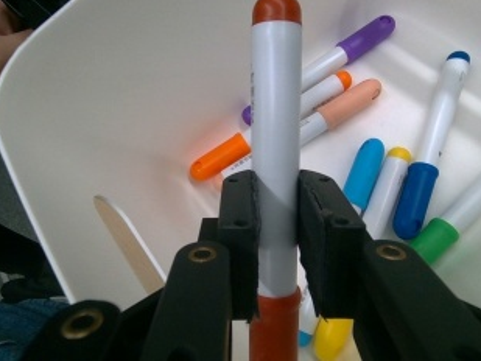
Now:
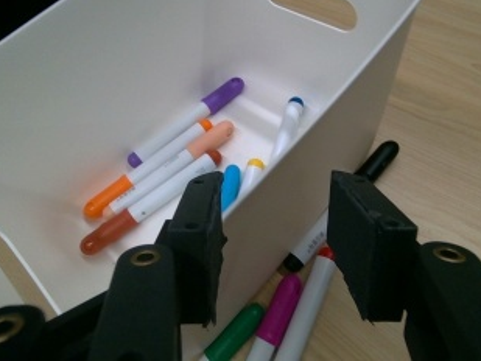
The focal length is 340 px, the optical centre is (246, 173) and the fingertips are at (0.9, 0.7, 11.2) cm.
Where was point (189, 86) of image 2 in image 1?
[324, 25]
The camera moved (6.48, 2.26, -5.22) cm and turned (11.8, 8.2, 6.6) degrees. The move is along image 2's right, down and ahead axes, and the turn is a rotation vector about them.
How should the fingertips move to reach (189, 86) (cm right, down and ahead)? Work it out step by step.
Same point in image 1: (324, 25)
Lens distortion: small
Corrected for the turn = (324, 25) rotated by (-11.8, -8.2, -6.6) degrees = (259, 100)
Disparity in x = 259 - 189 = 70 px
Pixels from centre = 259 - 246 = 13 px
Depth = (focal length * move right - pixels from centre * move ahead) / disparity = (340 * 6.48 - 13 * (-5.22)) / 70 = (2203.2 - (-67.86)) / 70 = 2271.06 / 70 = 32.4 cm
Right of the camera = (x - centre x) * depth / focal length = (189 - 246) * 32.4 / 340 = -5.4 cm
Down from the camera = (y - centre y) * depth / focal length = (86 - 173) * 32.4 / 340 = -8.3 cm
From the fingertips = (right, down, depth) - fingertips = (-5.4, -8.3, 32.4) - (0.9, 0.7, 11.2) = (-6.3, -9.0, 21.2) cm
Would closing now pinch that exact spot? no
